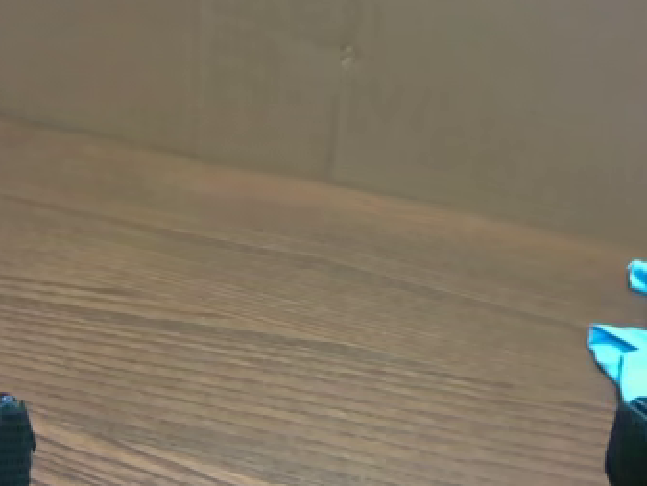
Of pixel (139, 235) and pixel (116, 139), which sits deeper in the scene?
Looks like pixel (116, 139).

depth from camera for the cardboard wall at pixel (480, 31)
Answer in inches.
Its depth is about 21.6 inches.

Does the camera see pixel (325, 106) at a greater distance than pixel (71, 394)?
Yes.

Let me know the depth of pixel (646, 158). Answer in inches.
22.5 inches, roughly.

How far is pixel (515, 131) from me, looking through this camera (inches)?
The depth is 23.0 inches.

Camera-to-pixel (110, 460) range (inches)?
About 12.3 inches.

